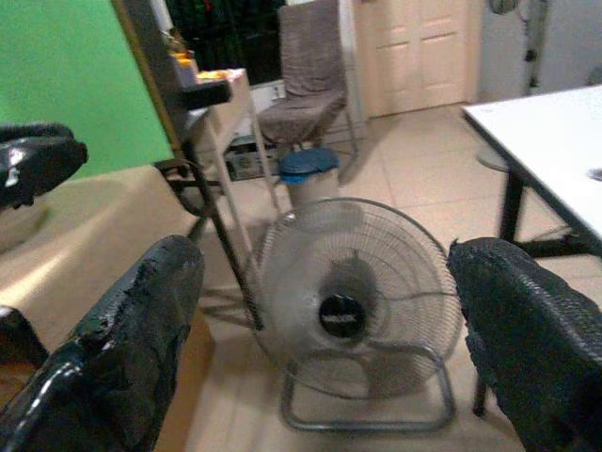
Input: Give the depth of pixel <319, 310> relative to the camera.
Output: roughly 74.0 cm
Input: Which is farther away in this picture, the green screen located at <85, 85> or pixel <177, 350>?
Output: the green screen located at <85, 85>
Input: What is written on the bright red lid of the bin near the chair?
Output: The lid is blue, not red
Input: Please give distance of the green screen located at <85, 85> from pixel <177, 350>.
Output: roughly 60.3 cm
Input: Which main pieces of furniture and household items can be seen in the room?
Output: Fan, covered chair, tables, lidded bin, door
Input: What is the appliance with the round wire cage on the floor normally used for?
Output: Blowing air to cool a room
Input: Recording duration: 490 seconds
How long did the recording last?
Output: The recording lasted 490 seconds.
